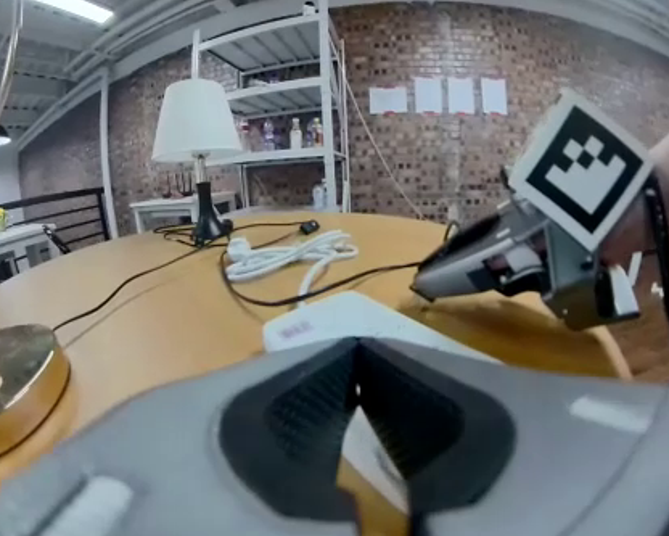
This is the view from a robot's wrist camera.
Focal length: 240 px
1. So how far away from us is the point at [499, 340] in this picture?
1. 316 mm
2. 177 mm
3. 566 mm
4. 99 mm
2.
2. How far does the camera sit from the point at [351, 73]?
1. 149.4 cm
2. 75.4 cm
1.
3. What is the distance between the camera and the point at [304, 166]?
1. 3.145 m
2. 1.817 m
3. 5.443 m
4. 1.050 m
2.
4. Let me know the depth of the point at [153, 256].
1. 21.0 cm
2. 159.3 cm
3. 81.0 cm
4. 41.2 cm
4.
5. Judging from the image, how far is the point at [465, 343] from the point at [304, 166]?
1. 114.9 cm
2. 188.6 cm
2.
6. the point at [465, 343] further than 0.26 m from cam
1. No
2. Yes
1.
